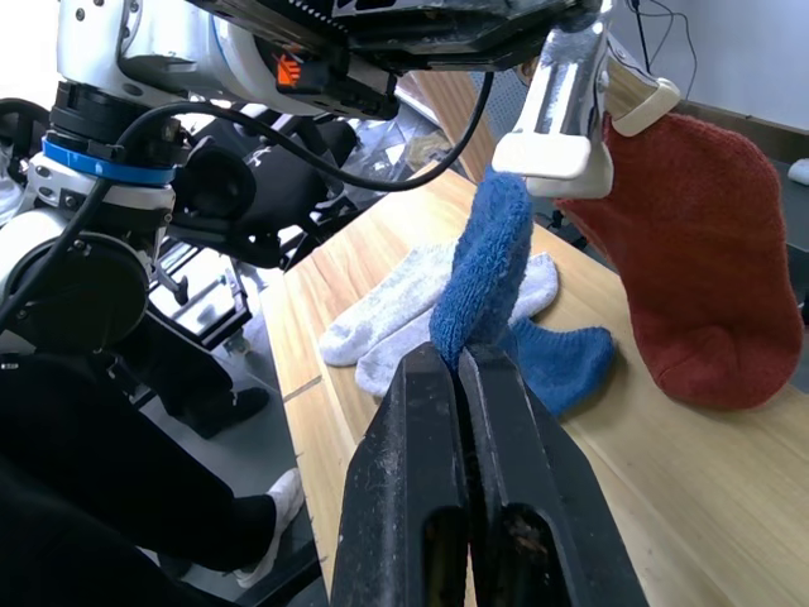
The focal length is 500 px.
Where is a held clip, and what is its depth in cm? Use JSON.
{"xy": [559, 116], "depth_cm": 11.5}
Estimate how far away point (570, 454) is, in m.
0.066
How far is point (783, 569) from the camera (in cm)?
21.6
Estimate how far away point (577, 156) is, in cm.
11.2
